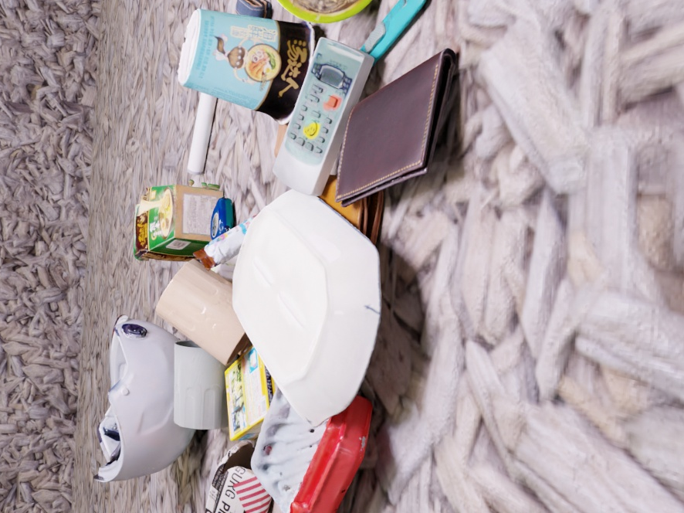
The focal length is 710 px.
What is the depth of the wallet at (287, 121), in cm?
74.7
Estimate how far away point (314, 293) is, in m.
0.608
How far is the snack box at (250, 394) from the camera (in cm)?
81.2
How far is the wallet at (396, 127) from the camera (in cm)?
54.4
